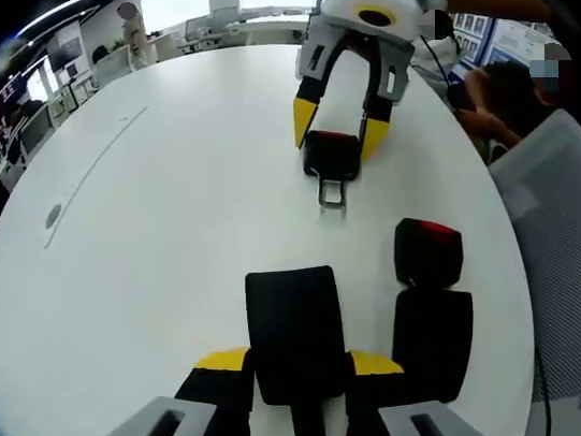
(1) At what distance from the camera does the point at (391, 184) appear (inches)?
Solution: 8.1 in
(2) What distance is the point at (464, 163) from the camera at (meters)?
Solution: 0.240 m
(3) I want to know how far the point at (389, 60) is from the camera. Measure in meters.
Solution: 0.156 m
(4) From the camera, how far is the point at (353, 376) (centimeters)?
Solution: 7.1 cm
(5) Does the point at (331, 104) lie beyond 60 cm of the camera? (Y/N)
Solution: N
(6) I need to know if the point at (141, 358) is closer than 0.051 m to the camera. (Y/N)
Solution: N
